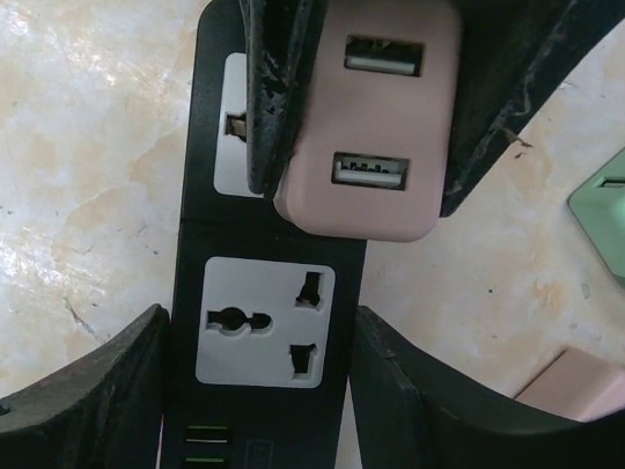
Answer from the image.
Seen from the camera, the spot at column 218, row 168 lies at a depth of 120 mm.
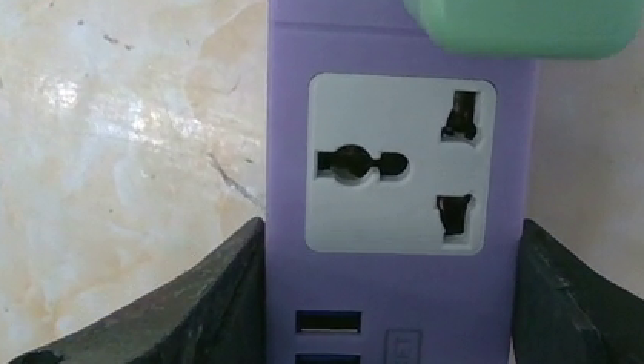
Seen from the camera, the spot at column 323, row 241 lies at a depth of 118 mm.
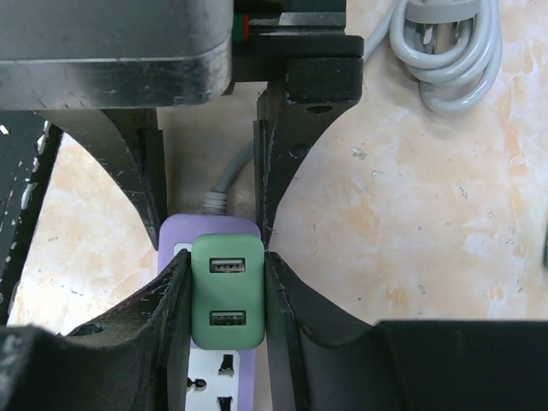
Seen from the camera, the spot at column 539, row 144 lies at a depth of 229 mm.
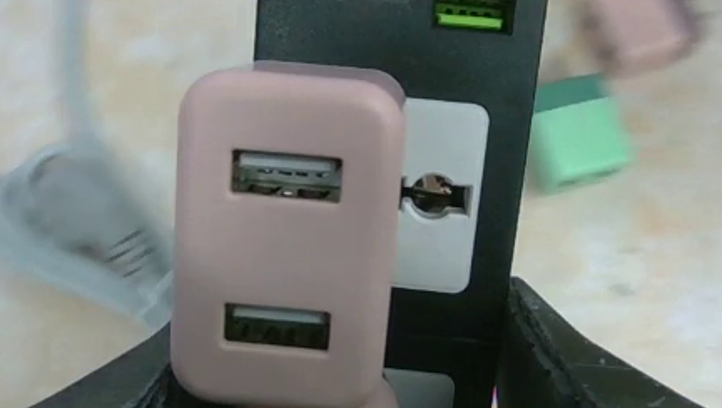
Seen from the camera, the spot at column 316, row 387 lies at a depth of 87 mm.
